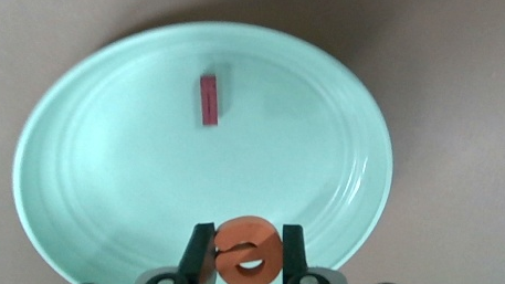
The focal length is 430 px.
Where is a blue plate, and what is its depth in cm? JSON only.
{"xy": [119, 170], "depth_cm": 23.8}
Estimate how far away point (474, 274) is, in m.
0.33
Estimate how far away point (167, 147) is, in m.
0.23
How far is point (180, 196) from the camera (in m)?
0.25
